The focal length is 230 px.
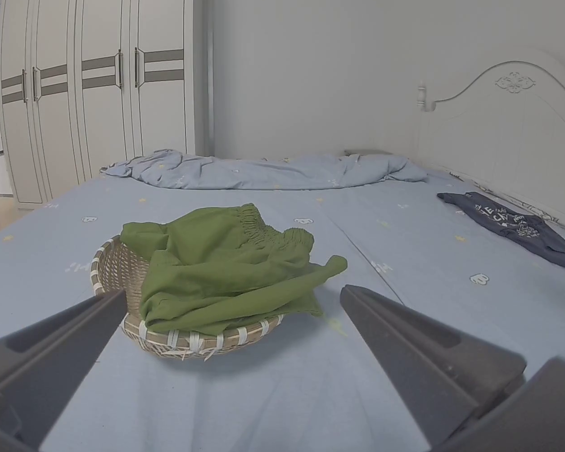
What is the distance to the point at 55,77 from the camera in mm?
812

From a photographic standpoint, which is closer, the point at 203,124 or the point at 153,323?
the point at 153,323

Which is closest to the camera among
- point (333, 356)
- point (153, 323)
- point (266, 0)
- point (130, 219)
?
point (153, 323)

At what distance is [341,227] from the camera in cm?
63.3

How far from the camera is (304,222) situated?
2.116ft

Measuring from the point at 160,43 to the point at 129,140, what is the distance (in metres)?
0.616

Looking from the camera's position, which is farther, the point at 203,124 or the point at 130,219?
the point at 203,124

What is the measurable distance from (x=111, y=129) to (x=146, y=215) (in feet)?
3.193

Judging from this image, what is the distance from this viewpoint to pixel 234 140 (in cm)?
176.2

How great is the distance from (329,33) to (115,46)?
1629 mm

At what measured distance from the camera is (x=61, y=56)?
764mm

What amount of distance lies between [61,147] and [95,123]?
1.128ft

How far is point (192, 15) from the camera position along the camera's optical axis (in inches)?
35.12

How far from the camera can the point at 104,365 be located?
21.6cm

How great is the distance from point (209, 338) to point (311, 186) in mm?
785

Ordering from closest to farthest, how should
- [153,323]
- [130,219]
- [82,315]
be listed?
[82,315] → [153,323] → [130,219]

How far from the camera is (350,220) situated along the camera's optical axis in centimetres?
67.6

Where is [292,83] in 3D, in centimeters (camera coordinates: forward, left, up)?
(164.7, -11.8, 111.5)

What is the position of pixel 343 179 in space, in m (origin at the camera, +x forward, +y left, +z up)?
(0.972, -0.260, 0.186)

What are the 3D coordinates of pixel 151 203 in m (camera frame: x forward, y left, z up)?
(0.674, 0.422, 0.061)

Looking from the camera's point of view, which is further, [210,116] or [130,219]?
[210,116]

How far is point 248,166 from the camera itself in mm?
970

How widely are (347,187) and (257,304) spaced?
0.828 meters
